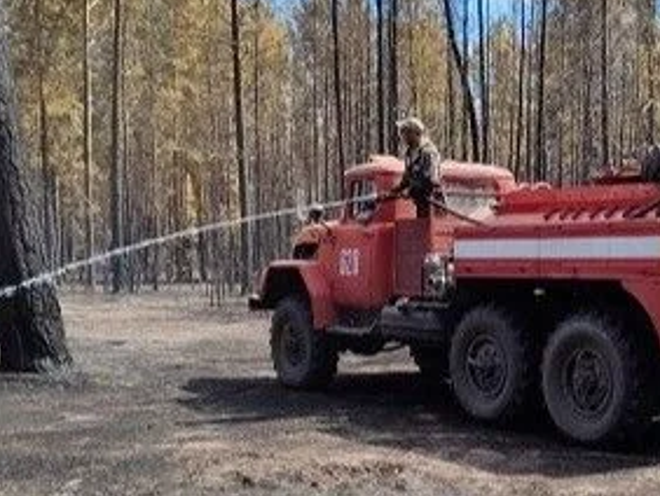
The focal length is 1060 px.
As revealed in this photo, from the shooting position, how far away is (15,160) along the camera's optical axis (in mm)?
11928

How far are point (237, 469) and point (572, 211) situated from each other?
318 cm

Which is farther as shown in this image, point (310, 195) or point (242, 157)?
point (310, 195)

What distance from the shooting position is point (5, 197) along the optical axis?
11.8 m

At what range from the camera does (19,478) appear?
680 cm

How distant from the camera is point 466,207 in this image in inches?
384

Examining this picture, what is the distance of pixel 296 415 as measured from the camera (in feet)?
29.8

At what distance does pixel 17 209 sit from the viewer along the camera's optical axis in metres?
11.8

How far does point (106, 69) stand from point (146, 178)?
6224mm

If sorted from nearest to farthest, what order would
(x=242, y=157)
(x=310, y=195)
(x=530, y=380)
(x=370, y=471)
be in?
(x=370, y=471)
(x=530, y=380)
(x=242, y=157)
(x=310, y=195)

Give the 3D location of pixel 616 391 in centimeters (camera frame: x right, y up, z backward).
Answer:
(202, -101, -719)

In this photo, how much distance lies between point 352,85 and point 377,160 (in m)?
31.2

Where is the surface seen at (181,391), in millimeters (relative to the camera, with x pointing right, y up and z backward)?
(-1430, -1429, -10651)

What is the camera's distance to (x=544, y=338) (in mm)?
8236

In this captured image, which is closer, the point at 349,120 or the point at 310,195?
the point at 349,120

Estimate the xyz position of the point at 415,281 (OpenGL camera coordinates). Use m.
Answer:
(0.79, -0.31, -9.63)

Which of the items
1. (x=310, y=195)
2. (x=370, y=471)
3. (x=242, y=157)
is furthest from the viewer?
(x=310, y=195)

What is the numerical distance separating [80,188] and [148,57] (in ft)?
21.3

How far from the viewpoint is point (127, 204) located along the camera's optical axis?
4563 cm

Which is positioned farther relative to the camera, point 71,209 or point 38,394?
point 71,209

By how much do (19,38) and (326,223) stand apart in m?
27.4

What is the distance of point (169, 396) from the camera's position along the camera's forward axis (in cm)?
1027

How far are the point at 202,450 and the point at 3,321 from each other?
494cm
